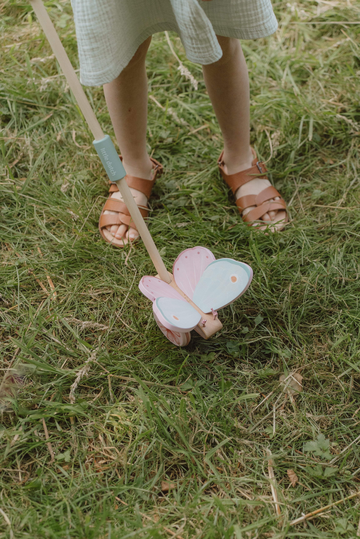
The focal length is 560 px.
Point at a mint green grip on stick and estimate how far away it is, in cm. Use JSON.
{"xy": [109, 158], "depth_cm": 64.4}
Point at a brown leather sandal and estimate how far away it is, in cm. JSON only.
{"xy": [122, 206], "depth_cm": 86.3}
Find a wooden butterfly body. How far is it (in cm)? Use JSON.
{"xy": [198, 289], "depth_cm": 72.0}
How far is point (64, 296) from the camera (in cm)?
80.2
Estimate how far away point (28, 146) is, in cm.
95.9
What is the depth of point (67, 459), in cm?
66.2
